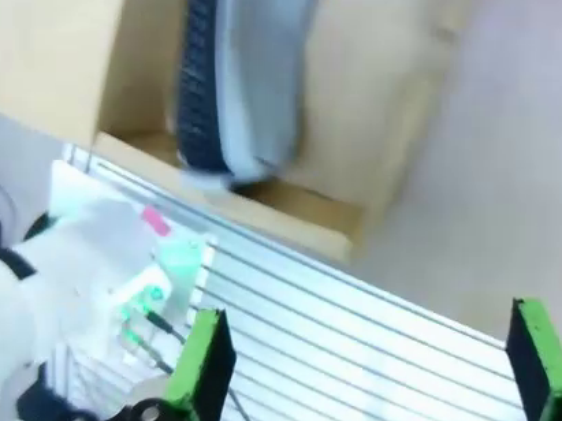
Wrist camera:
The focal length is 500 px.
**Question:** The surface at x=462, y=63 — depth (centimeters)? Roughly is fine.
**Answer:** 29

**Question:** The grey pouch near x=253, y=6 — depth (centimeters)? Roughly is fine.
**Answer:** 25

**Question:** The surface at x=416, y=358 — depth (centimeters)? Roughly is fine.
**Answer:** 51

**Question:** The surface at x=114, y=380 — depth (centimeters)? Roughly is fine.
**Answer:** 68

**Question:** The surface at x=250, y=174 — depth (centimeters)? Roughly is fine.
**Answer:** 27

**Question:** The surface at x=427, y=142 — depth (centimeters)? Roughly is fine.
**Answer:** 31

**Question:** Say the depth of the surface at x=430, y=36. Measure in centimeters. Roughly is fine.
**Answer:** 29

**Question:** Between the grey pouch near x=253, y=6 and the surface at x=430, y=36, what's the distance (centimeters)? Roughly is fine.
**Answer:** 12

